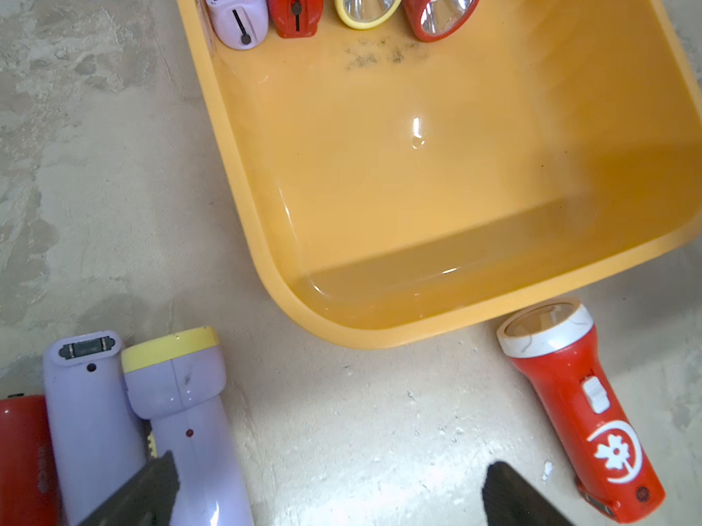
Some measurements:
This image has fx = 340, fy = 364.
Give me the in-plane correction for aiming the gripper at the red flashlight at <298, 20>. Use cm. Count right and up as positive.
-2.3, 13.1

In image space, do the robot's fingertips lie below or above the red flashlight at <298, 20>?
below

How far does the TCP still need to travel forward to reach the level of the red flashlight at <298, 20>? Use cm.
20.4

